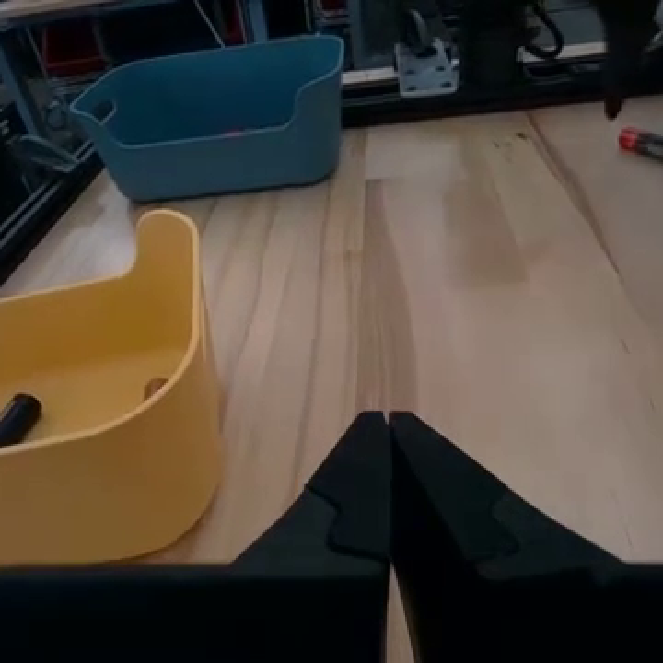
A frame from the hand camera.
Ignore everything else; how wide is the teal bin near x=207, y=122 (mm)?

185 millimetres

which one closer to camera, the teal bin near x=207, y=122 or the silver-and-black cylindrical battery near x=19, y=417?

the silver-and-black cylindrical battery

